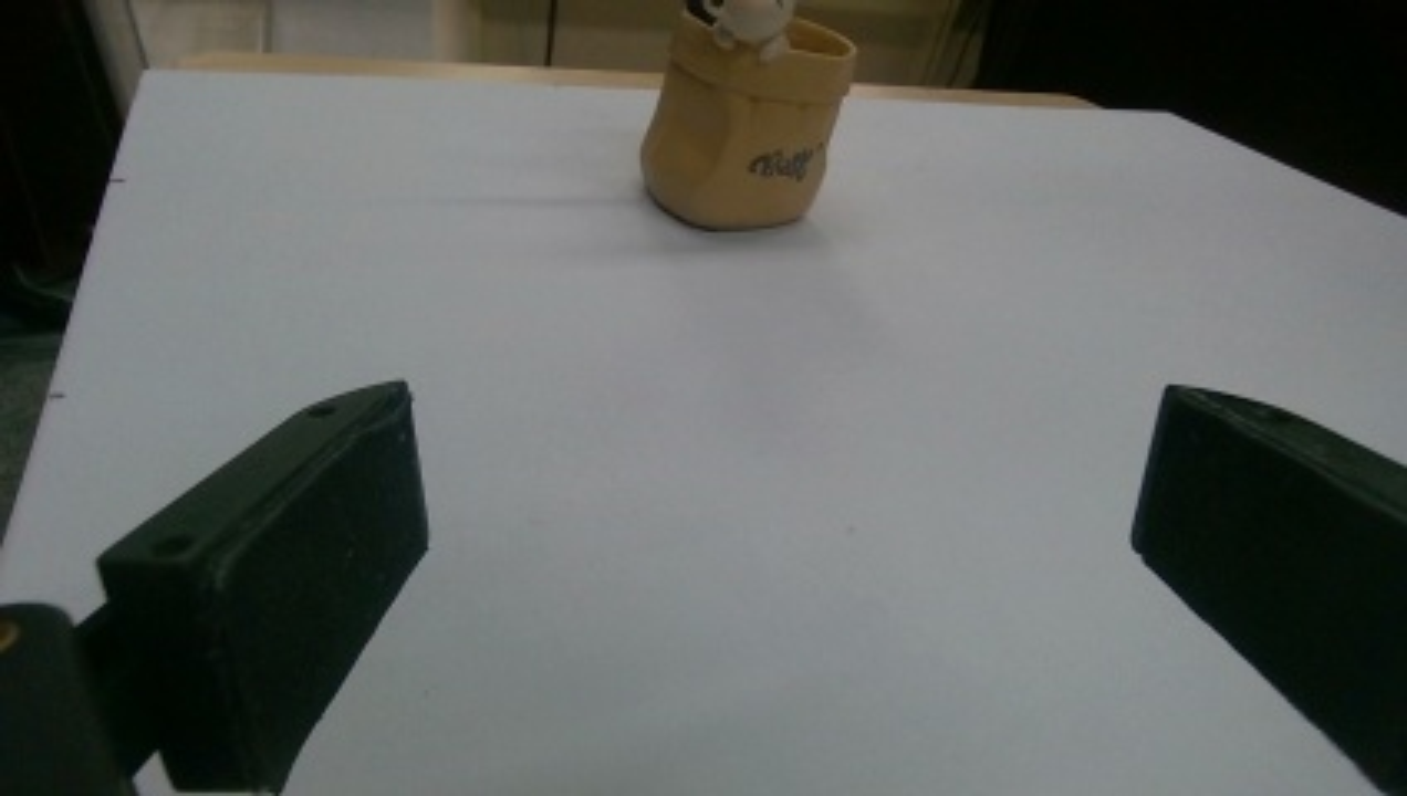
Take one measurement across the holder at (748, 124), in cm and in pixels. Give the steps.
Real span ≈ 7.5 cm
Opposite edges: (660, 91), (830, 137)
Apparent span = √((830 − 660)² + (137 − 91)²) = 176 px
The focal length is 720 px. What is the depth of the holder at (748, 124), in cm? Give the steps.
Depth = focal length × real span ÷ apparent span = 720 × 7.5 ÷ 176 = 30.7 cm
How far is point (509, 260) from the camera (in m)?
0.269
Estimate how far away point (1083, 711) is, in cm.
16.5
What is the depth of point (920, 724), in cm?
15.6
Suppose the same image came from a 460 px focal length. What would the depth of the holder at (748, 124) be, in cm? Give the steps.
Depth = focal length × real span ÷ apparent span = 460 × 7.5 ÷ 176 = 19.6 cm
